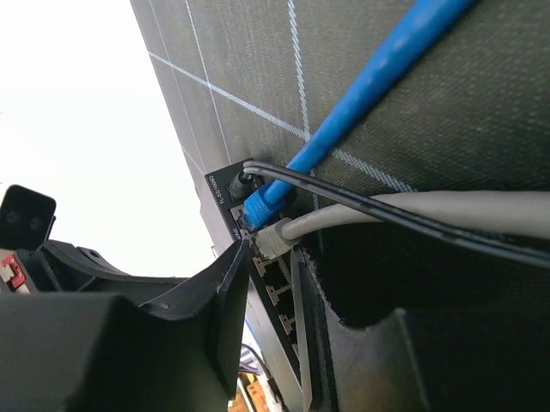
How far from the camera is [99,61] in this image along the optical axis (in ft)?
1.255

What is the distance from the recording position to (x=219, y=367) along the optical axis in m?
0.078

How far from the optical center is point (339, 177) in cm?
9.7

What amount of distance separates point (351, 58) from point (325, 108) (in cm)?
1.8

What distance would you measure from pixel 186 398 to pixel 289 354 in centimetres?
10.0

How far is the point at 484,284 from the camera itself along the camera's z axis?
63 mm

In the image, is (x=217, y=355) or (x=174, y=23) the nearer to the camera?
(x=217, y=355)

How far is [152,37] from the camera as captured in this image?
0.295 m

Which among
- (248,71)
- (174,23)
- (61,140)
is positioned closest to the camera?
(248,71)

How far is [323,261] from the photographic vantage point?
119 millimetres

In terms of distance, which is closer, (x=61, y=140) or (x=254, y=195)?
(x=254, y=195)

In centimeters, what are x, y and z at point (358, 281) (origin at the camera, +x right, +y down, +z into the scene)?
(2.8, 2.5, 11.2)

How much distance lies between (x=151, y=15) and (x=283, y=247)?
231 millimetres

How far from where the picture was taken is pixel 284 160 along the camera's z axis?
12.9cm

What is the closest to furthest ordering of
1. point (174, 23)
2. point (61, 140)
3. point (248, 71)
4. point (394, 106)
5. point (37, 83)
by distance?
point (394, 106)
point (248, 71)
point (174, 23)
point (37, 83)
point (61, 140)

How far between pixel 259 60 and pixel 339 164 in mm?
49

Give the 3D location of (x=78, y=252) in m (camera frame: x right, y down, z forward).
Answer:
(-0.127, 0.030, 0.214)

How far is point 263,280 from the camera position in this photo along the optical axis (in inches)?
6.08

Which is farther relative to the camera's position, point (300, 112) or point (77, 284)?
point (77, 284)

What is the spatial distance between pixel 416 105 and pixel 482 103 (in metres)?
0.013

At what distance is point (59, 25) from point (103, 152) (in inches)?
5.72

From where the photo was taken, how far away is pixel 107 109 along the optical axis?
40.9 cm

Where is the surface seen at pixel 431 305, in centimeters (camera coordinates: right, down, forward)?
(3.8, 2.4, 8.1)
